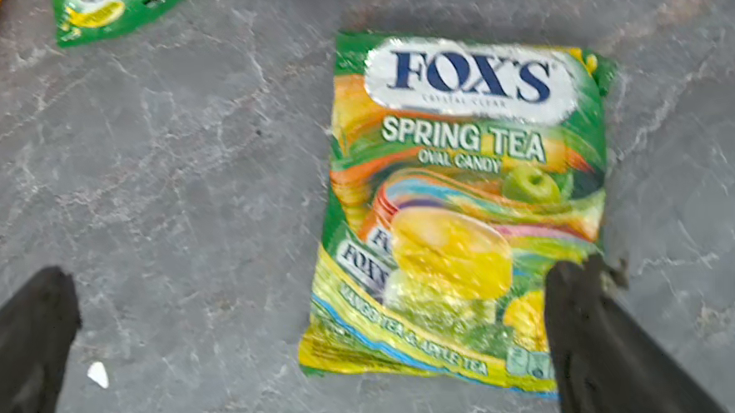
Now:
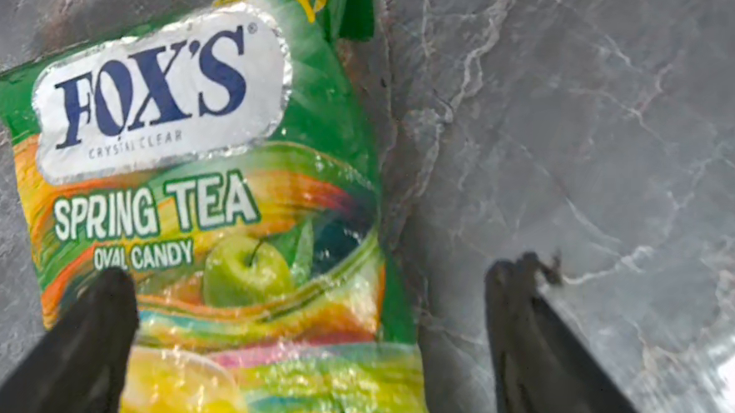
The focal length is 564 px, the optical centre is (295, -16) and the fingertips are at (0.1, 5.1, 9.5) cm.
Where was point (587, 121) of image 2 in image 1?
[698, 183]
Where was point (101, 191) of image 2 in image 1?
[428, 120]
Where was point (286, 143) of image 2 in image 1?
[566, 130]
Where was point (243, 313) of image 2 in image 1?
[526, 206]
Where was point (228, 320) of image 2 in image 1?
[514, 208]
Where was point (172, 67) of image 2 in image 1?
[500, 68]
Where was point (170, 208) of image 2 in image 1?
[489, 140]
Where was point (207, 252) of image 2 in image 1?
[509, 169]
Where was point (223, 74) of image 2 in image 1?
[535, 83]
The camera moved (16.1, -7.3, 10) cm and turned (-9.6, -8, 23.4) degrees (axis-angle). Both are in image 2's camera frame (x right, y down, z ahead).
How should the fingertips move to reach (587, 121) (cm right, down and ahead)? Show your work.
Match in image 1: (698, 183)
Lens distortion: small
Without the rotation = (698, 183) rotated by (9.6, 8, -23.4) degrees = (853, -106)
Shift in x = 853 - 587 = 266 px
Pixels from centre = 853 - 295 = 558 px
Depth = (focal length × move right - pixels from centre × move ahead) / shift = (564 × 16.1 - 558 × 10) / 266 = (9080.4 - 5580) / 266 = 3500.4 / 266 = 13.2 cm
Right of the camera ≈ 6.8 cm
Down from the camera ≈ 3.0 cm
Offset = (right, down, depth) - fingertips = (6.8, 3.0, 13.2) - (0.1, 5.1, 9.5) = (6.7, -2.1, 3.7) cm
Is that point where the fingertips would close? no
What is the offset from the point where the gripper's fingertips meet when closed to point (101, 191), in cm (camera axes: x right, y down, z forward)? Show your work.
Match in image 1: (428, 120)
Lens distortion: small
Without the rotation = (428, 120) rotated by (9.6, 8, -23.4) degrees = (535, -52)
Shift in x = 535 - 101 = 434 px
Pixels from centre = 535 - 295 = 240 px
Depth = (focal length × move right - pixels from centre × move ahead) / shift = (564 × 16.1 - 240 × 10) / 434 = (9080.4 - 2400) / 434 = 6680.4 / 434 = 15.4 cm
Right of the camera ≈ -5.3 cm
Down from the camera ≈ 5.3 cm
Offset = (right, down, depth) - fingertips = (-5.3, 5.3, 15.4) - (0.1, 5.1, 9.5) = (-5.4, 0.2, 5.9) cm
Is that point where the fingertips would close? no
